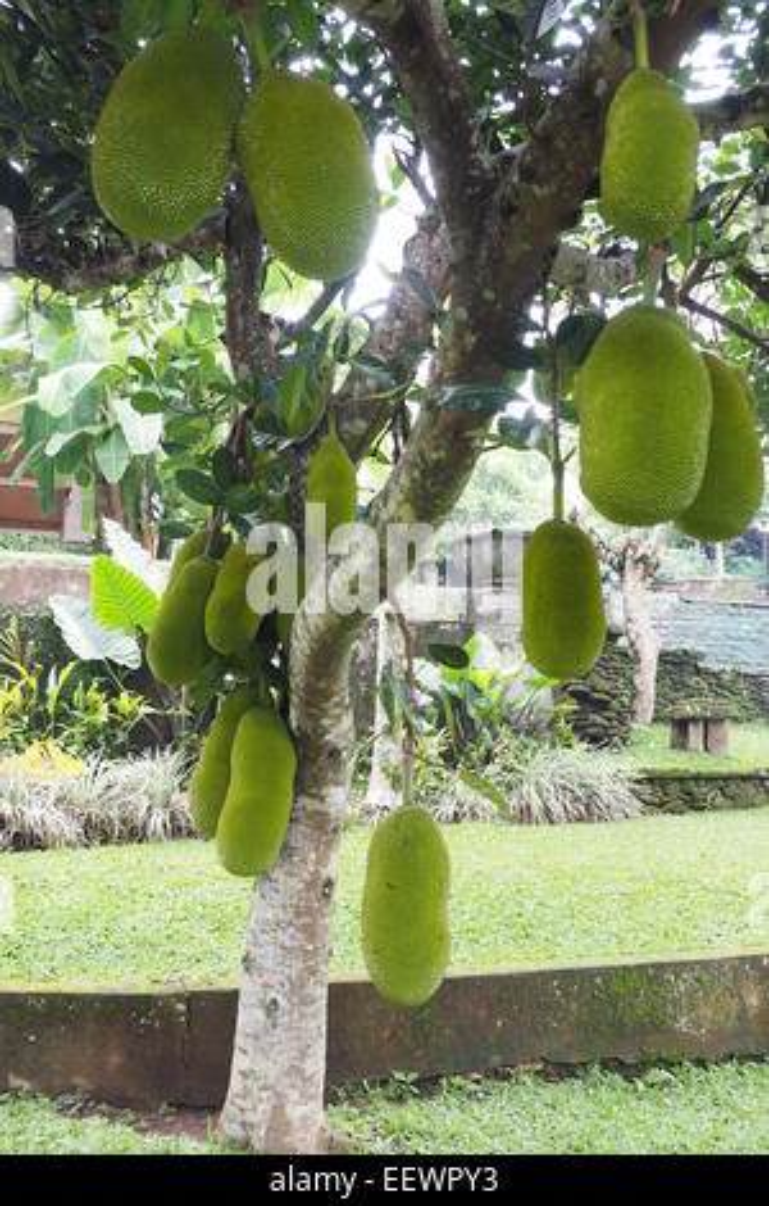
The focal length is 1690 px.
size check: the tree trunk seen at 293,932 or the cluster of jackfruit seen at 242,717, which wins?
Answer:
The tree trunk
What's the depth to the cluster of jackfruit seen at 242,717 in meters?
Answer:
Approximately 3.87 m
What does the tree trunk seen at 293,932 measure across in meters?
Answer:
Approximately 0.20 m
